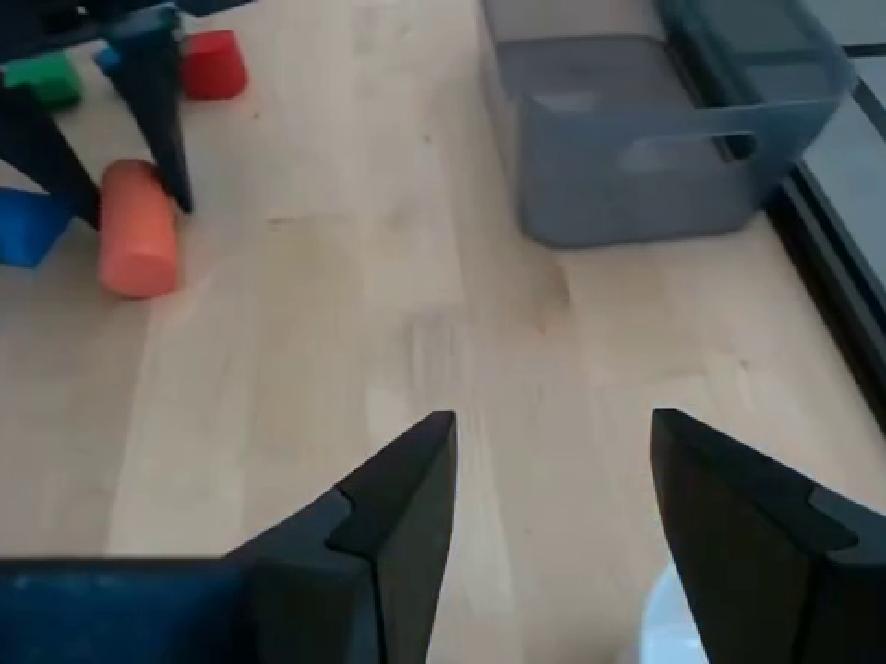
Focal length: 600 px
1. Suppose another picture is butted against this photo's left edge. Is the grey plastic bin seen at (635, 157) nearer that shared border than the opposite edge?
No
2. If someone accidentally deleted half the image and the part of the grey plastic bin seen at (635, 157) vanished, which half went, left or right?
Right
